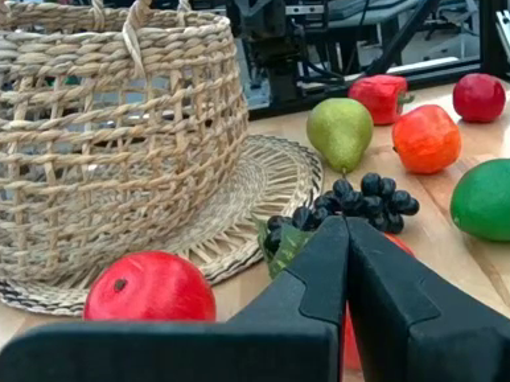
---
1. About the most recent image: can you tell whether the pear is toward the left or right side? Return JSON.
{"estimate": "right"}
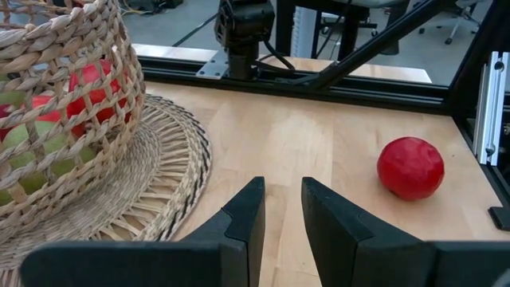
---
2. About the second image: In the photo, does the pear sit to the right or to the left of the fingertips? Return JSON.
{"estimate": "left"}
